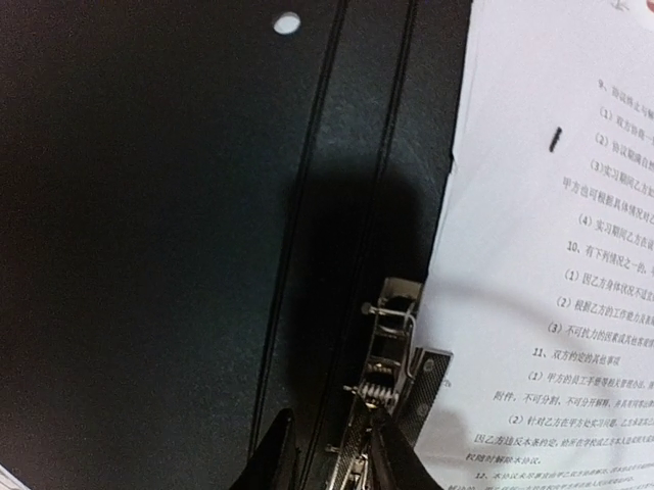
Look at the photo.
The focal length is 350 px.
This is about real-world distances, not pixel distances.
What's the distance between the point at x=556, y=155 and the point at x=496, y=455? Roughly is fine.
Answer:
Around 10 centimeters
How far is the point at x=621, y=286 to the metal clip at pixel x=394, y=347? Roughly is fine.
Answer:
Around 8 centimeters
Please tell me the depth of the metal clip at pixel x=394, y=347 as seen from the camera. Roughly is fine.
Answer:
Around 10 centimeters
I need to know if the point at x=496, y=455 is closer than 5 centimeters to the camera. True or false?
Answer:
False
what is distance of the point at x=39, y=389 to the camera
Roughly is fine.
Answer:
Around 11 centimeters
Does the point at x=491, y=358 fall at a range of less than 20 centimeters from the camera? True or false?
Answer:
True
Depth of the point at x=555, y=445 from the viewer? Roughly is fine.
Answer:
Around 10 centimeters
